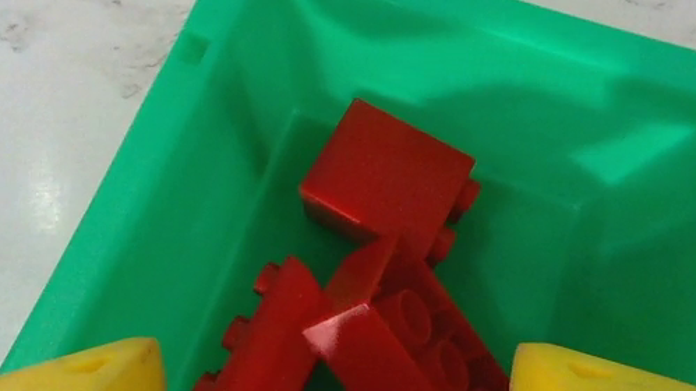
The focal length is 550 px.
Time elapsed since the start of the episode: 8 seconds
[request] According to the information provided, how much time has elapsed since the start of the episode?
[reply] 8 seconds
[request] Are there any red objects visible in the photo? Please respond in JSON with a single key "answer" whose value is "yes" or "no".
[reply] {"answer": "yes"}
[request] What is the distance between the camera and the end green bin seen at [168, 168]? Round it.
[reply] Looks like 11 cm.
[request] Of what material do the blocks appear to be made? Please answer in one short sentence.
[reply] The blocks appear to be made of plastic.
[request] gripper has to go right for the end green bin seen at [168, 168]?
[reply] No
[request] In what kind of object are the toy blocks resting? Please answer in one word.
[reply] Bin
